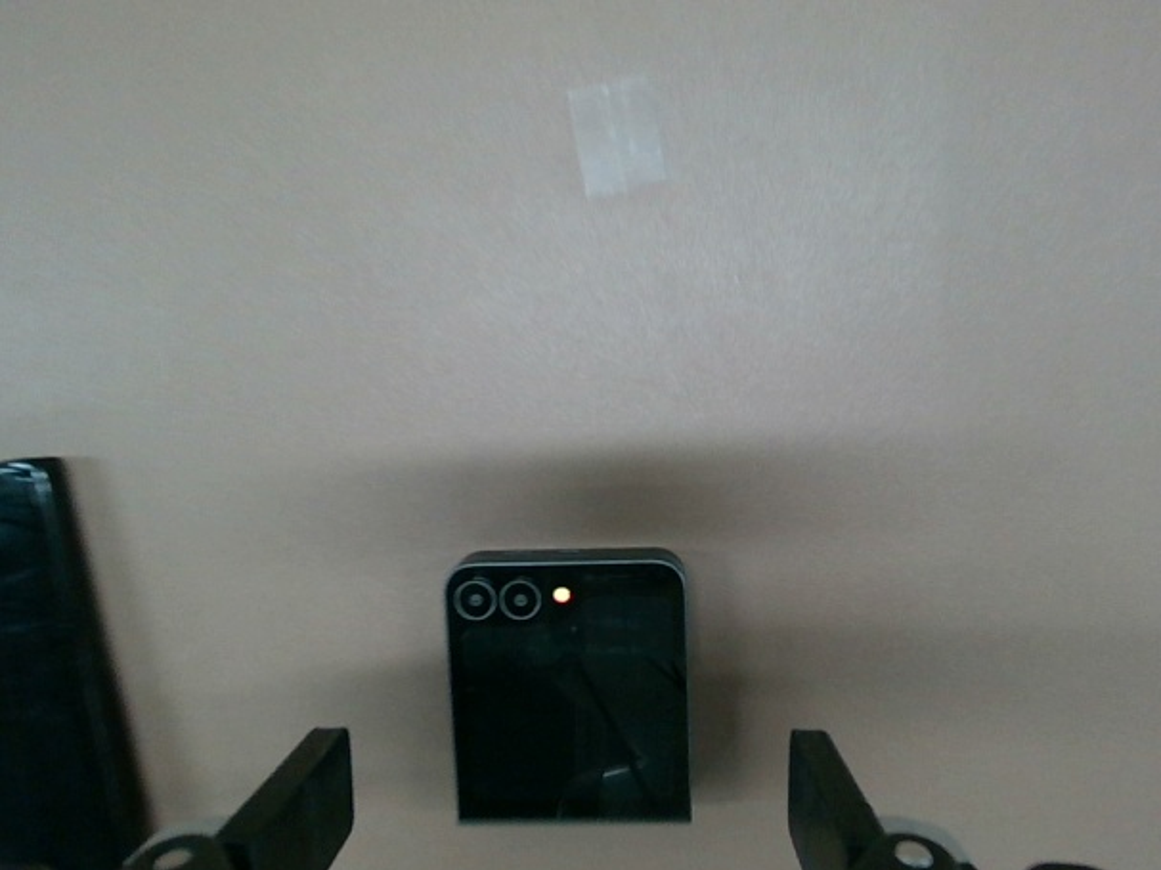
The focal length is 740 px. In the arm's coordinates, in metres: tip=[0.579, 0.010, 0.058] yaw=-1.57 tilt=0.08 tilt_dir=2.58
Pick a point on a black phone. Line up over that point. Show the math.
Black phone: pixel (567, 639)
Where the gripper would land: (588, 661)
Gap right in the image ~ -0.006 m
Gap up in the image ~ 0.007 m
Image right, in the arm's axes = (cos(yaw), sin(yaw)) = (cos(-1.57), sin(-1.57)) = (0.001, -1.000)
Image up, in the arm's axes = (-sin(yaw), cos(yaw)) = (1.000, 0.001)
Move = gap right * image right + gap up * image up = -0.006 * (0.001, -1.000) + 0.007 * (1.000, 0.001) = (0.007, 0.006) m
Target = tip + move = (0.579, 0.010) + (0.007, 0.006) = (0.586, 0.016) m
Length of the move = sqrt(0.007**2 + 0.006**2) = 0.009 m
Lined up already (within 0.02 m)? 0.009 < 0.02, so yes
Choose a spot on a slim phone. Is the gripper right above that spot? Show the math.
Slim phone: pixel (73, 813)
Where the gripper would land: (588, 661)
Gap right in the image ~ -0.169 m
Gap up in the image ~ -0.056 m
Image right, in the arm's axes = (cos(yaw), sin(yaw)) = (cos(-1.57), sin(-1.57)) = (0.001, -1.000)
Image up, in the arm's axes = (-sin(yaw), cos(yaw)) = (1.000, 0.001)
Move = gap right * image right + gap up * image up = -0.169 * (0.001, -1.000) + (-0.056) * (1.000, 0.001) = (-0.056, 0.169) m
Target = tip + move = (0.579, 0.010) + (-0.056, 0.169) = (0.523, 0.179) m
Length of the move = sqrt((-0.056)**2 + 0.169**2) = 0.178 m
Lined up (within 0.02 m)? 0.178 >= 0.02, so no
